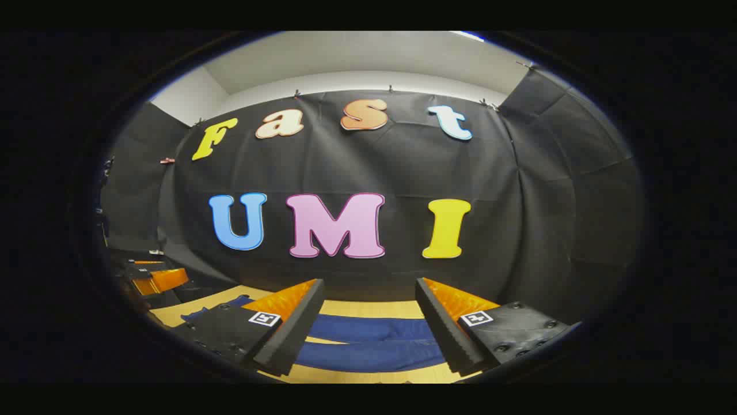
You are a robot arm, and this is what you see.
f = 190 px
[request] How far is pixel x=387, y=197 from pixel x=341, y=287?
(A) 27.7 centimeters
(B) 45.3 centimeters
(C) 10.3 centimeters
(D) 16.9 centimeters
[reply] (B) 45.3 centimeters
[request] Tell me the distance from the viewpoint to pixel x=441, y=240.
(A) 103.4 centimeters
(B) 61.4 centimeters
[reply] (B) 61.4 centimeters
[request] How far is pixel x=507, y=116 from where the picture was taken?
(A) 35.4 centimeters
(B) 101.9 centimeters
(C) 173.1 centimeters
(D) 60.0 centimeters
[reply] (D) 60.0 centimeters
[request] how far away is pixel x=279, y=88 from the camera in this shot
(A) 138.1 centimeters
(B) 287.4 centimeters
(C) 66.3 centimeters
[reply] (C) 66.3 centimeters
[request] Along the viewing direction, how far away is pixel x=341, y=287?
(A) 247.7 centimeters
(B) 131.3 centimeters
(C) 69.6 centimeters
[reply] (C) 69.6 centimeters
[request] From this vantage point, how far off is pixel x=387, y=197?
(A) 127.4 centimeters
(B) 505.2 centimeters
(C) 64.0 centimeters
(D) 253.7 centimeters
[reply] (C) 64.0 centimeters
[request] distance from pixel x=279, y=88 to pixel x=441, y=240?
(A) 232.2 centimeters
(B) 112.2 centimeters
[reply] (B) 112.2 centimeters
